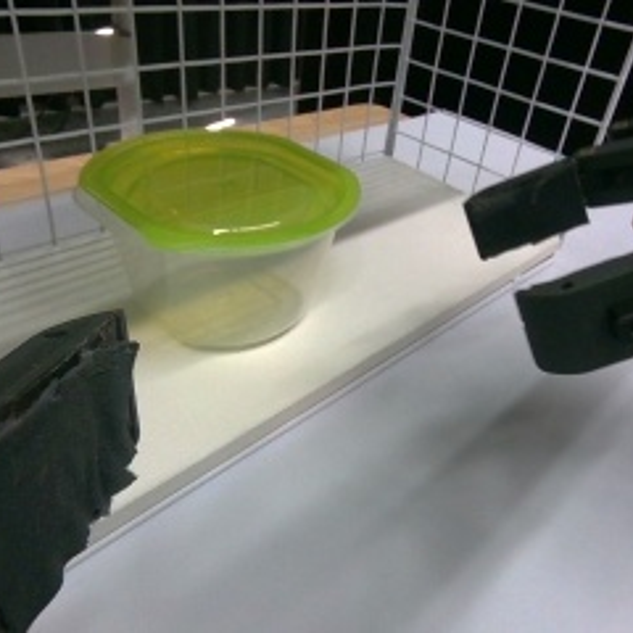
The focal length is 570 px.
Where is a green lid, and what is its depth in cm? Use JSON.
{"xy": [230, 191], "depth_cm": 25.6}
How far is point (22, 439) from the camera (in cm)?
6.2
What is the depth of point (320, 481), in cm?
21.4
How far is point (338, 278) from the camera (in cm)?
29.9
